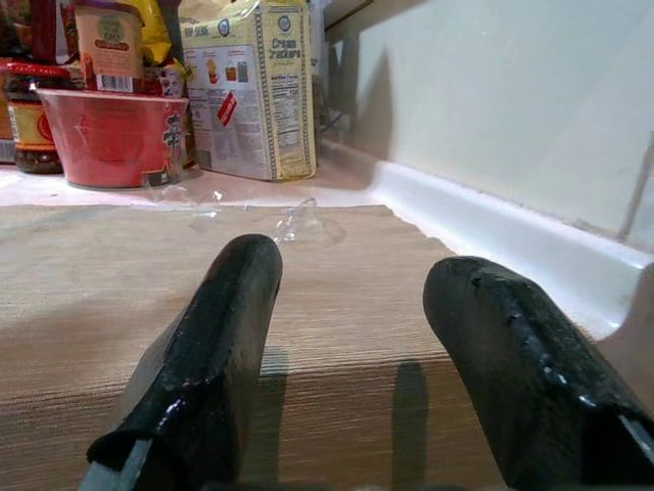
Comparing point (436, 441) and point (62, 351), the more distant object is point (436, 441).
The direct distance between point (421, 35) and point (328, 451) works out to 35.1 cm.
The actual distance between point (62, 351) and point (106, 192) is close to 28.3 cm.
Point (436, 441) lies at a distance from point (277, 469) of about 6.7 cm.
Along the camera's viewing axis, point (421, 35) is 37.4 cm out.
